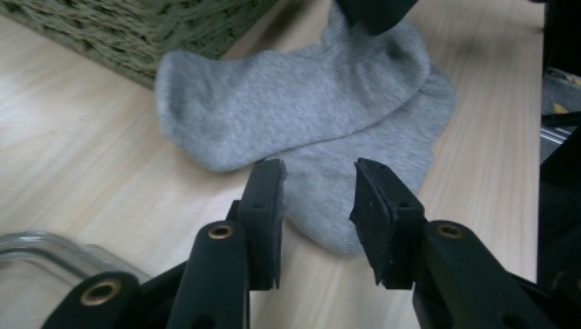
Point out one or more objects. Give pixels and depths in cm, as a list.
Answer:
- sock (302, 117): 15.5 cm

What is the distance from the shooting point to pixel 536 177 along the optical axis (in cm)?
16.9

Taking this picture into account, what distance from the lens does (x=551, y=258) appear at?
194 millimetres

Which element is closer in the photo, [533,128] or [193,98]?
[193,98]

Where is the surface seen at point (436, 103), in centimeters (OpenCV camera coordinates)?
(9.0, -3.8, 18.4)

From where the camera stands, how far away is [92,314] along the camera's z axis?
5.0 cm

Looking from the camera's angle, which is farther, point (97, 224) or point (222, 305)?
point (97, 224)

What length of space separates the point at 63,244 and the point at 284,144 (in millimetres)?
100

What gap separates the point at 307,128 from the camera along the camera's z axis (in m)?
0.152

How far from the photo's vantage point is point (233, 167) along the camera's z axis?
13.1 cm

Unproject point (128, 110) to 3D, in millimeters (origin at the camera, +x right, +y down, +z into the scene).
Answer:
(-86, -29, 157)

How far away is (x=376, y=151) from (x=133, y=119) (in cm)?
12.9

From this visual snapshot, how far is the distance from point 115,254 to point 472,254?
125 mm

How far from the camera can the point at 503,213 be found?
0.506 ft

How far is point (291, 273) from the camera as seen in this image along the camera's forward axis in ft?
0.412

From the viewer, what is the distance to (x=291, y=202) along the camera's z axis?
0.390 ft

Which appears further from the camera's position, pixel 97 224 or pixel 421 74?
pixel 421 74

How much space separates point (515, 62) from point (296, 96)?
0.182 metres
